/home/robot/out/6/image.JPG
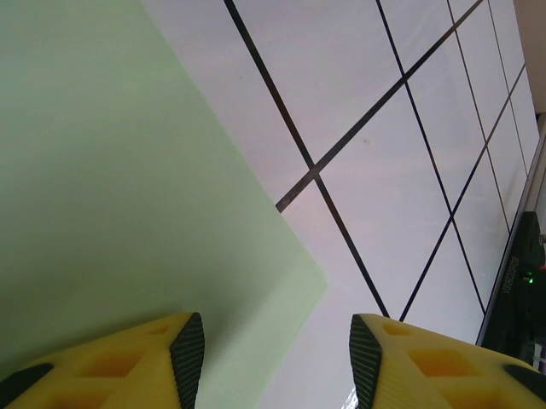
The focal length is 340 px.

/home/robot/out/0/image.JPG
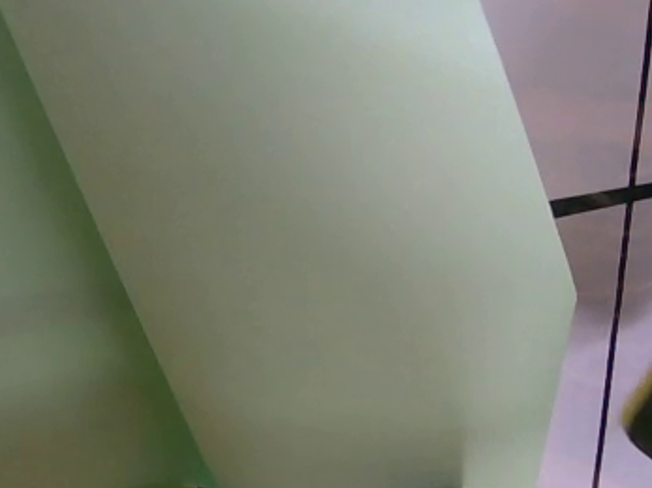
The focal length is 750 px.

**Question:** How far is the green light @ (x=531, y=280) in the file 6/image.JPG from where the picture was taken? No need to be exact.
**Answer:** Approximately 12 in

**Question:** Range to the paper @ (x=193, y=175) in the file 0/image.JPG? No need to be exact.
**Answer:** Approximately 3 in

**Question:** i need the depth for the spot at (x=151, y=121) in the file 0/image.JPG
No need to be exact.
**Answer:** Approximately 3 in

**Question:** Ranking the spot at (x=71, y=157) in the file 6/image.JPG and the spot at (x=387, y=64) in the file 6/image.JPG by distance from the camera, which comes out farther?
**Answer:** The spot at (x=387, y=64) in the file 6/image.JPG

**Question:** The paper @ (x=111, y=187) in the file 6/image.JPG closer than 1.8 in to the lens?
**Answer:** No

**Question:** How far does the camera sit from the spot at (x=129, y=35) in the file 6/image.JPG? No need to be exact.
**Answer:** Approximately 4 in

